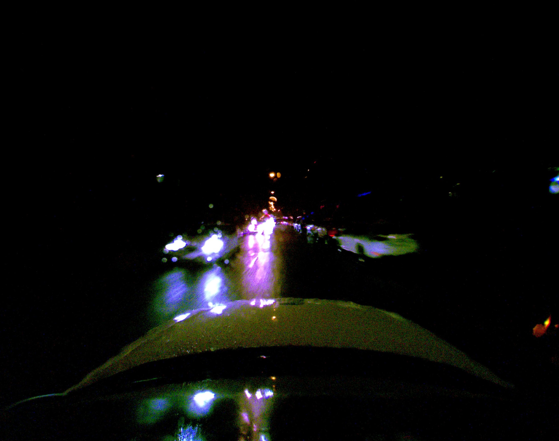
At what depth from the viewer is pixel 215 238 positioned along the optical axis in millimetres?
8028

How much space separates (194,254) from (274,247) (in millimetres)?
4903

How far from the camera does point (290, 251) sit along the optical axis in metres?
10.2

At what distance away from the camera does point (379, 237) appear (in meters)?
6.59

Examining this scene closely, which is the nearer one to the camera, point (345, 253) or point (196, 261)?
point (196, 261)

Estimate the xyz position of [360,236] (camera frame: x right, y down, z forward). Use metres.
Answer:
(2.78, 0.61, 7.53)

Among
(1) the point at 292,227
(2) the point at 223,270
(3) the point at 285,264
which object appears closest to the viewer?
(2) the point at 223,270

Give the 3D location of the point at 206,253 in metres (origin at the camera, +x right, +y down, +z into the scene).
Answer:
(-2.80, 1.22, 7.63)

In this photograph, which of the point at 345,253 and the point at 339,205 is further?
the point at 339,205

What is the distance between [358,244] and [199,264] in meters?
5.75

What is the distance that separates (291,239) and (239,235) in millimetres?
6738

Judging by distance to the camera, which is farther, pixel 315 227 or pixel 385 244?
pixel 315 227

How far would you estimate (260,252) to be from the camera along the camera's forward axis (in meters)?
10.0

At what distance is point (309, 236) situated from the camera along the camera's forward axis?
61.4 ft

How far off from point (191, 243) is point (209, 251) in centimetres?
72

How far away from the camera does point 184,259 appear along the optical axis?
7439 millimetres

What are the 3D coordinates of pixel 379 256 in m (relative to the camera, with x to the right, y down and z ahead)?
(3.02, 1.17, 6.56)

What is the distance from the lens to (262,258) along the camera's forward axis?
8262 mm

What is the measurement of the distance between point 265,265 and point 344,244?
3961 mm

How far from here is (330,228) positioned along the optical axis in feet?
41.4

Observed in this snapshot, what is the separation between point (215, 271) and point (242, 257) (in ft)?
3.95

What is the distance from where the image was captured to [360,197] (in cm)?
4195

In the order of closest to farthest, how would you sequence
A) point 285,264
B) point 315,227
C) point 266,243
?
point 285,264
point 266,243
point 315,227
